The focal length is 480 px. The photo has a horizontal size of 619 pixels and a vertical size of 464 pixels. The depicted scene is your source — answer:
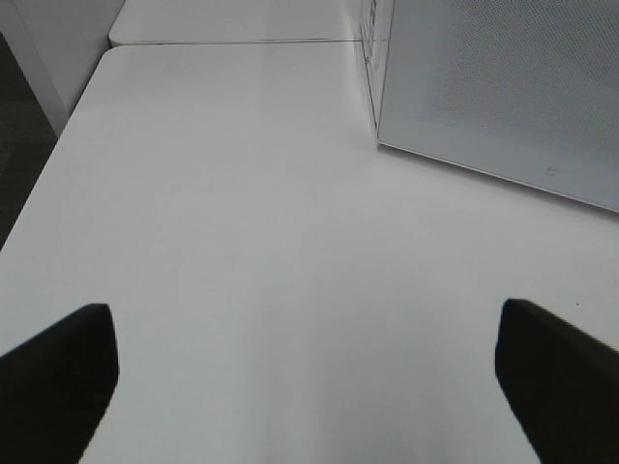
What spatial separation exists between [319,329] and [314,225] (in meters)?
0.11

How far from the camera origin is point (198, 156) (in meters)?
0.52

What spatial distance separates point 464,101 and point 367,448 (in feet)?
0.94

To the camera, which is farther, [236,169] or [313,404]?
[236,169]

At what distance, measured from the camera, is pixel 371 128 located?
0.54 m

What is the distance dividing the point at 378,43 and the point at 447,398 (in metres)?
0.33

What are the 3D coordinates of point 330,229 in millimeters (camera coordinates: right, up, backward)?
(21, -17, -444)

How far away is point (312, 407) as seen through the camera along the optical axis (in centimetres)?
33.6

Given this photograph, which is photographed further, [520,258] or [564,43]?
[520,258]

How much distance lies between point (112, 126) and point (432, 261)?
15.26 inches

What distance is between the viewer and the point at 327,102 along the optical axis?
1.889 feet

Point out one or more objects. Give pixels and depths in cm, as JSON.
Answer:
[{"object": "open door", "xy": [503, 87], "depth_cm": 39.3}]

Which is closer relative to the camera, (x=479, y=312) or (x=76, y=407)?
(x=76, y=407)

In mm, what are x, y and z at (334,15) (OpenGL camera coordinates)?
(40, 292, -719)

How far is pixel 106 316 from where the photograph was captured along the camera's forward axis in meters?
0.12

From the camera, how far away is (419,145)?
469 millimetres

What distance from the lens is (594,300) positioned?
38.5 cm

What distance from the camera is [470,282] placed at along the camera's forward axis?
40.3 cm
